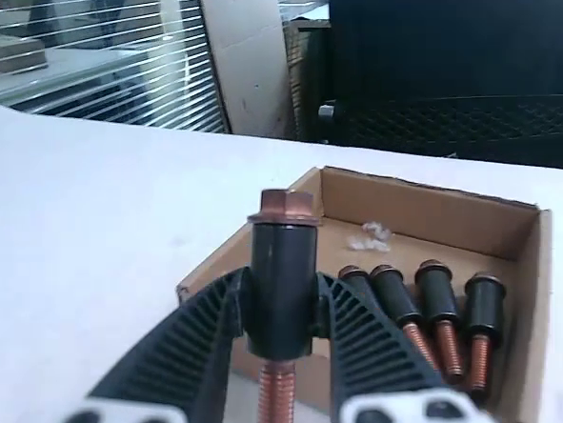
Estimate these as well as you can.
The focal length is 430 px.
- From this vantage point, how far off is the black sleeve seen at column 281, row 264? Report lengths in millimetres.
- 121 mm.
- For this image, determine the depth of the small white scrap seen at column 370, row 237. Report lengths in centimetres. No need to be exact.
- 30 cm.
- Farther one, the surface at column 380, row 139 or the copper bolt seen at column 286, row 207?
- The surface at column 380, row 139.
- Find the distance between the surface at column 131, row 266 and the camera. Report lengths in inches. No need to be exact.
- 12 in.
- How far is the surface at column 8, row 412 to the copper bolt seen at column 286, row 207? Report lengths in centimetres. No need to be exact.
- 18 cm.
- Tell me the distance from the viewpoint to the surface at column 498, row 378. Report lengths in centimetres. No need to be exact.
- 19 cm.
